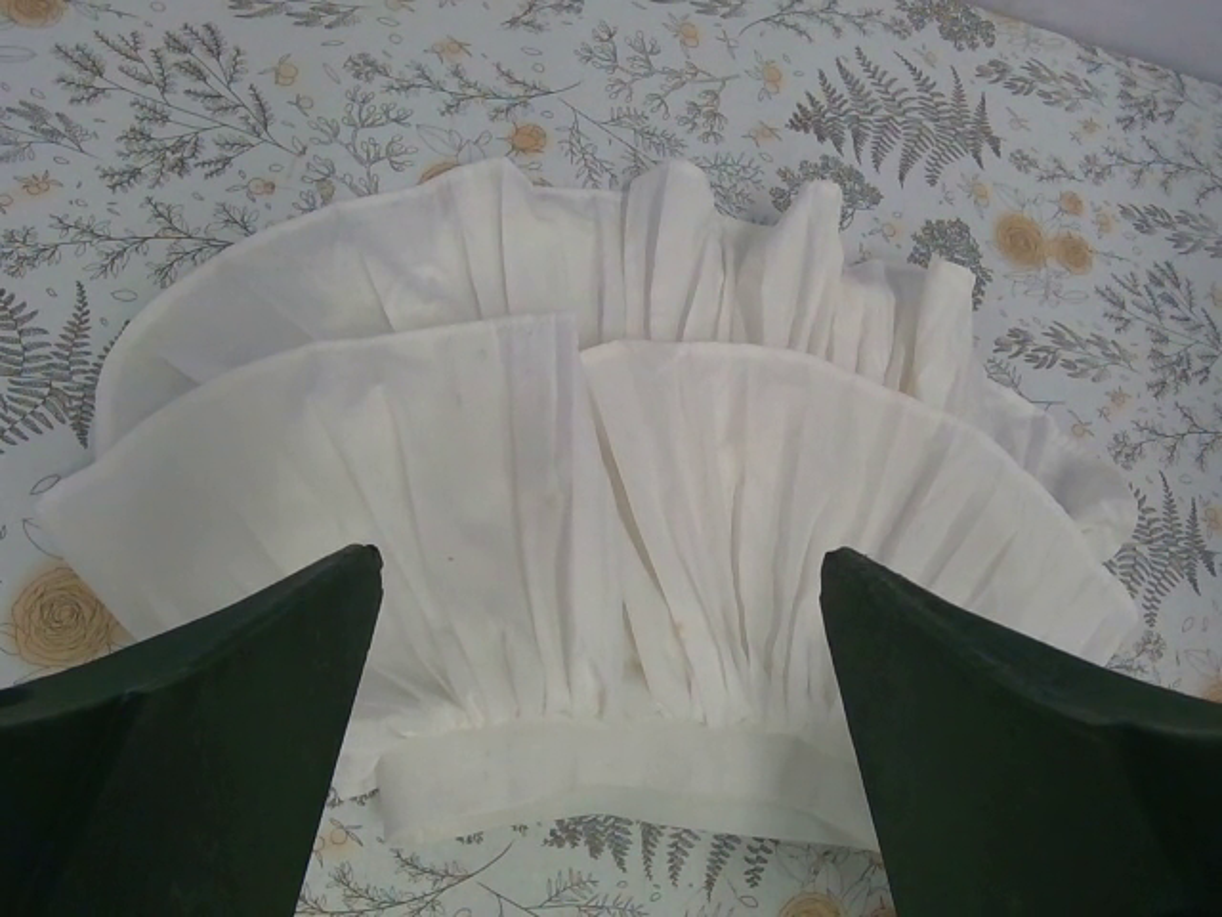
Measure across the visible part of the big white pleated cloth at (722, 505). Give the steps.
Real size ~ 51.8 cm
Opposite edges: (44, 500), (1129, 509)
Size in the image = sqrt((1129 - 44)**2 + (509 - 500)**2) = 1085 px
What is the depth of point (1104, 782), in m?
0.064
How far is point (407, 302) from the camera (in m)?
0.356
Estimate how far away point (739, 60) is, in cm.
45.7
